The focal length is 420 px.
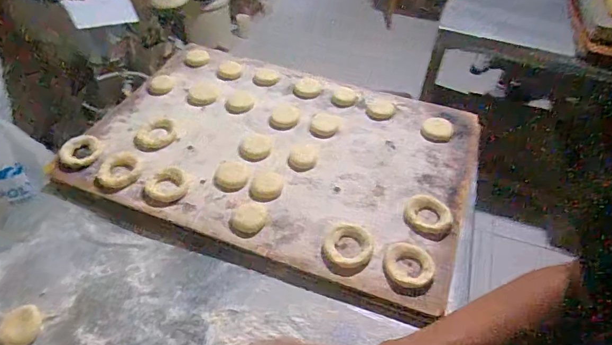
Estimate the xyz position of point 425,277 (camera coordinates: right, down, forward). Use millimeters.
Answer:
(155, 136, 537)

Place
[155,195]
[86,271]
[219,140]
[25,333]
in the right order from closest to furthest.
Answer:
[25,333]
[86,271]
[155,195]
[219,140]

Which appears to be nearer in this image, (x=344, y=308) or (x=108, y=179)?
(x=344, y=308)

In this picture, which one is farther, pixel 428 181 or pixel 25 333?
pixel 428 181

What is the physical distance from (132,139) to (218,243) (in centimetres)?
25.2

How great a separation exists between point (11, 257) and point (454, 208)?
62.8 centimetres

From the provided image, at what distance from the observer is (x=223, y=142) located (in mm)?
717

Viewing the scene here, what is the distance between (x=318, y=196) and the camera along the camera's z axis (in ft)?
2.094

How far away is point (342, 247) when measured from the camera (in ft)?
1.882

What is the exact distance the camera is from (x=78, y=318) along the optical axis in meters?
0.518

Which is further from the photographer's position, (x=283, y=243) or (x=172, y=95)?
(x=172, y=95)

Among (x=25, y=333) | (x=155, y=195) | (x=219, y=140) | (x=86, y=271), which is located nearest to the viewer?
(x=25, y=333)

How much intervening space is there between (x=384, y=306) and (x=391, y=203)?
16.5cm

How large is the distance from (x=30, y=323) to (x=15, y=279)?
0.073m

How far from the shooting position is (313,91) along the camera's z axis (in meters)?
0.810

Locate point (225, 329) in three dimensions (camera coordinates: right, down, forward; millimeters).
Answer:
(-98, 192, 511)

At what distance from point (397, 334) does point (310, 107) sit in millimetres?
434

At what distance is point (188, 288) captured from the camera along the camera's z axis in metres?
0.546

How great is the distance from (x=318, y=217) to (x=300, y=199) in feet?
0.140

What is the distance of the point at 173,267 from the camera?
56.5 cm

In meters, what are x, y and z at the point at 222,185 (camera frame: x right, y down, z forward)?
(-0.127, 0.020, 0.639)

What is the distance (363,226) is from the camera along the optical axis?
598 millimetres

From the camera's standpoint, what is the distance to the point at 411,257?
0.560 metres
